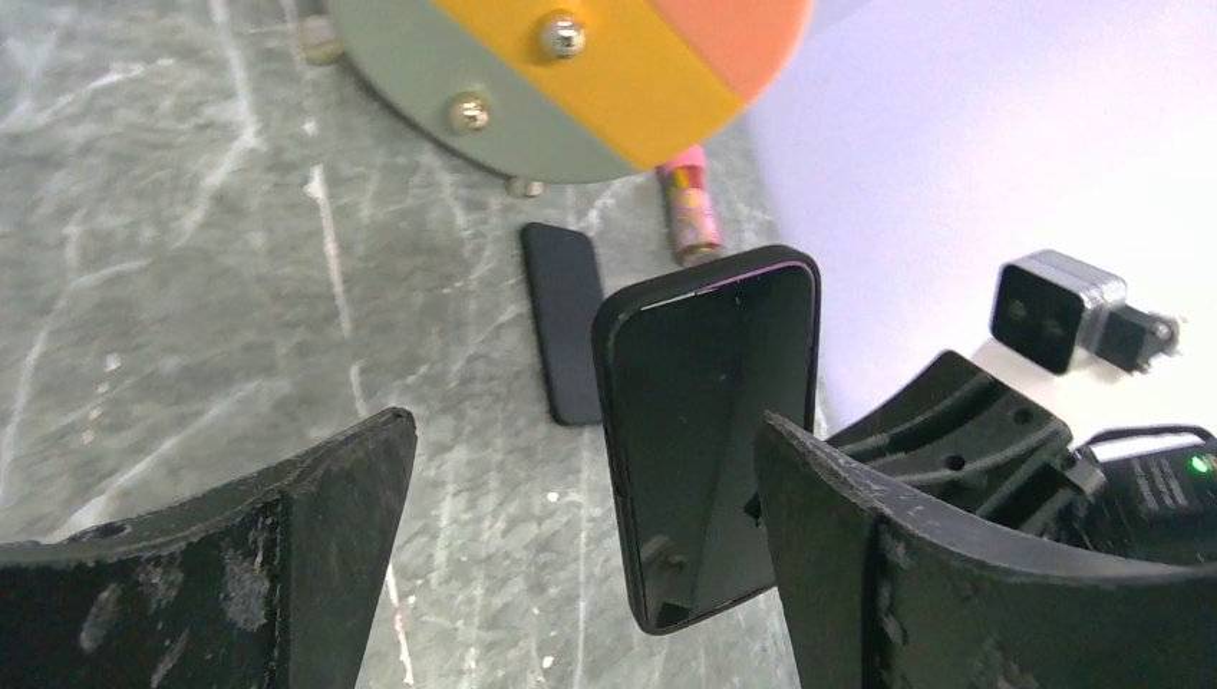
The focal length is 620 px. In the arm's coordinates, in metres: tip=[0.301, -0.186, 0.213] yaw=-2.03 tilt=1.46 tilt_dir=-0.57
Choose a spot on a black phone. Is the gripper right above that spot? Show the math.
Black phone: at (708, 330)
Going straight down, the gripper lands at: (262, 542)
Gap right in the picture ~ 0.038 m
Gap up in the picture ~ 0.038 m
Picture right, in the arm's axes = (cos(yaw), sin(yaw)) = (cos(-2.03), sin(-2.03)) = (-0.443, -0.896)
Picture up, in the arm's axes = (-sin(yaw), cos(yaw)) = (0.896, -0.443)
Move = gap right * picture right + gap up * picture up = 0.038 * (-0.443, -0.896) + 0.038 * (0.896, -0.443) = (0.017, -0.051) m
Target = tip + move = (0.301, -0.186) + (0.017, -0.051) = (0.318, -0.237) m
Length of the move = sqrt(0.017**2 + (-0.051)**2) = 0.054 m
Lined up (within 0.02 m)? 0.054 >= 0.02, so no
